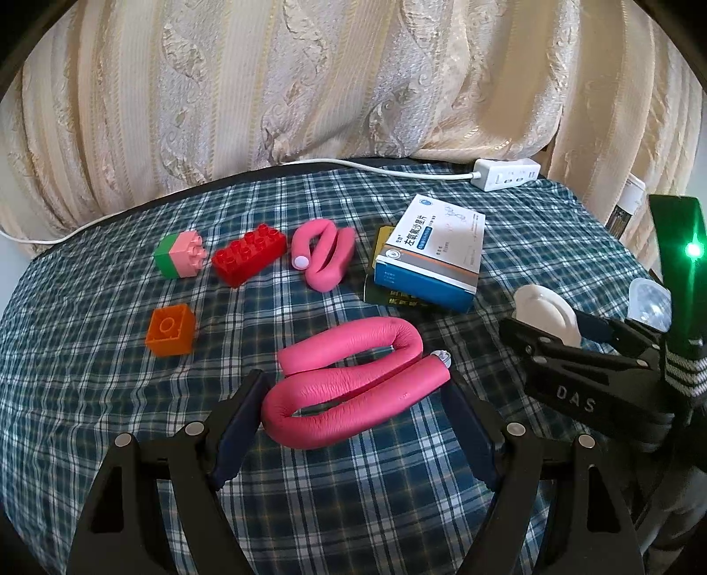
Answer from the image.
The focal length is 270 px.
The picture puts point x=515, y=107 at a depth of 11.1 inches.
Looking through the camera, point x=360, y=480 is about 4.7 inches away.
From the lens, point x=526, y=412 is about 5.5 inches away.
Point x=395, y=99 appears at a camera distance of 11.0 inches.
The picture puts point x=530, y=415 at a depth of 5.5 inches.
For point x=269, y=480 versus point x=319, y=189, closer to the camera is point x=269, y=480.
